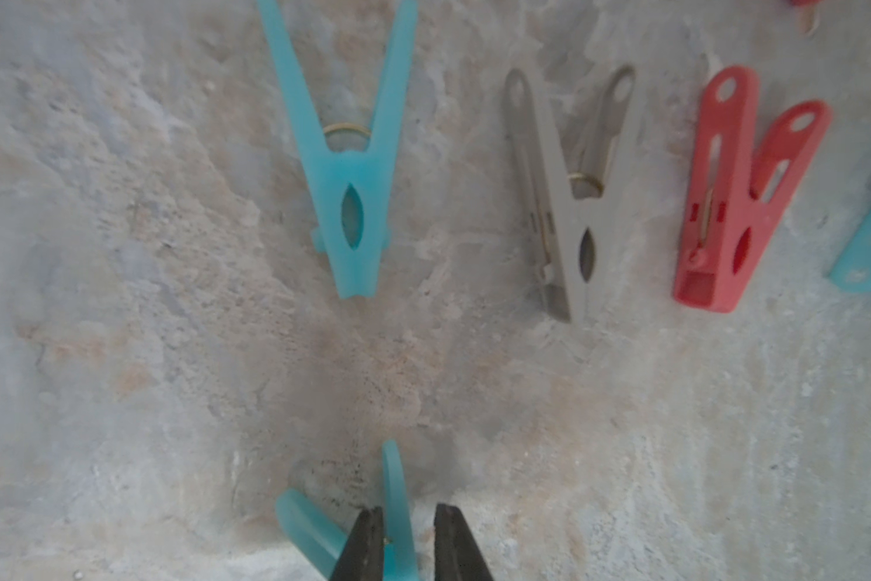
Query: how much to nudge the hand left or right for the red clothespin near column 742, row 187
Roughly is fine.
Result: Just about 8 centimeters right.
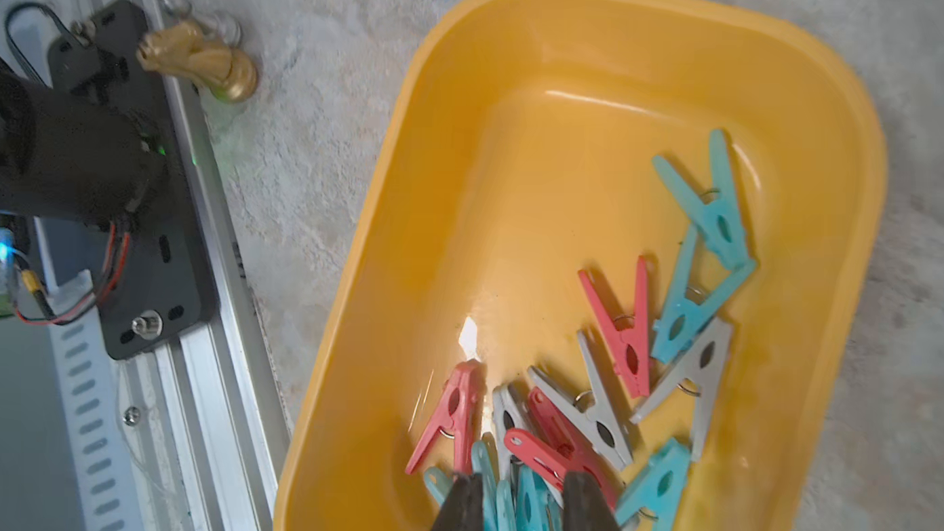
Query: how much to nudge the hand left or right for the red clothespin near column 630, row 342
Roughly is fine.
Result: Just about 5 centimeters right.
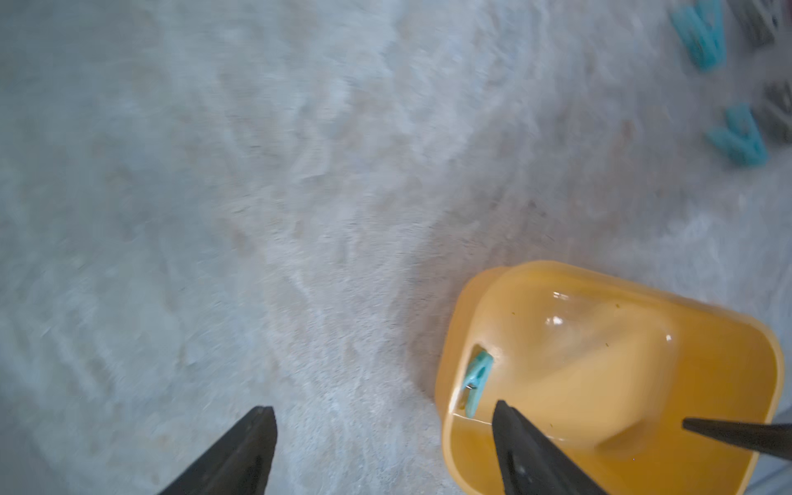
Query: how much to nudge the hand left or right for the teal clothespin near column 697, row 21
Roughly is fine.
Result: Just about 26 centimeters right.
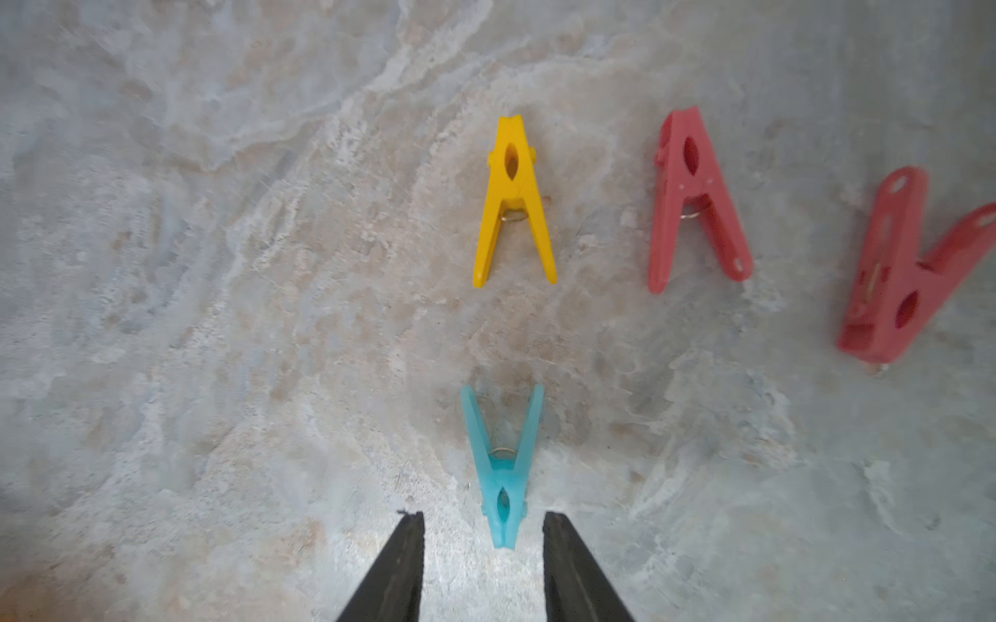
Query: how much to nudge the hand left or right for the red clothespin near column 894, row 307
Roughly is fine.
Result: Just about 13 centimeters right.
